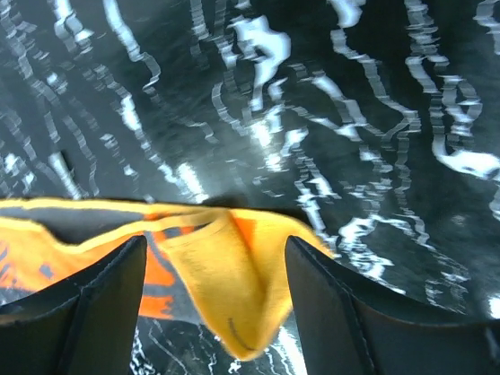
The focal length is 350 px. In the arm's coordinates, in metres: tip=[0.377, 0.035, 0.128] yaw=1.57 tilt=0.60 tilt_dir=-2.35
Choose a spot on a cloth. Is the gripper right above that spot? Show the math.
Cloth: at (216, 274)
Going straight down, the gripper lands at: (291, 155)
Offset right in the image: about -0.050 m
Offset up in the image: about -0.107 m
Image right, in the arm's axes = (cos(yaw), sin(yaw)) = (cos(1.57), sin(1.57)) = (0.001, 1.000)
Image up, in the arm's axes = (-sin(yaw), cos(yaw)) = (-1.000, 0.001)
Move = offset right * image right + offset up * image up = -0.050 * (0.001, 1.000) + (-0.107) * (-1.000, 0.001) = (0.107, -0.050) m
Target = tip + move = (0.377, 0.035) + (0.107, -0.050) = (0.484, -0.015) m
Length of the move = sqrt(0.107^2 + (-0.050)^2) = 0.118 m
Lined up (within 0.02 m)? 0.118 >= 0.02, so no
